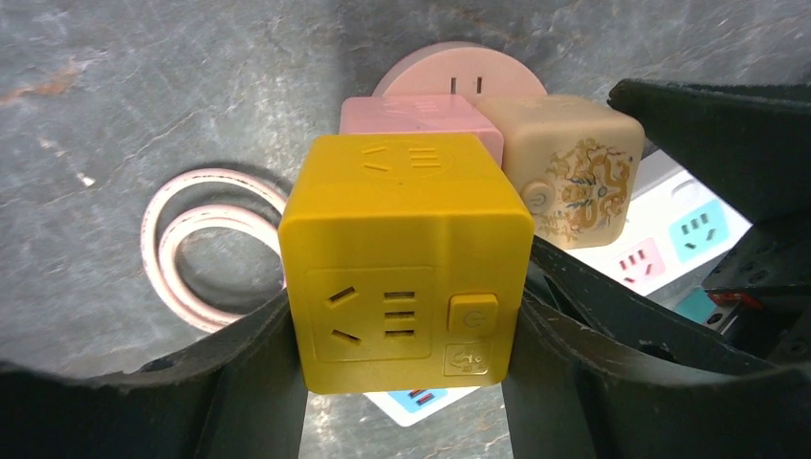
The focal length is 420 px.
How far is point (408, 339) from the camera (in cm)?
10.8
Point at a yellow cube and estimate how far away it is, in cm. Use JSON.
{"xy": [406, 227], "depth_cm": 9.3}
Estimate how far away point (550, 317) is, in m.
0.100
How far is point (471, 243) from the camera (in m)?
0.096
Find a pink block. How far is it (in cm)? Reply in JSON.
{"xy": [404, 114], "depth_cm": 17.3}
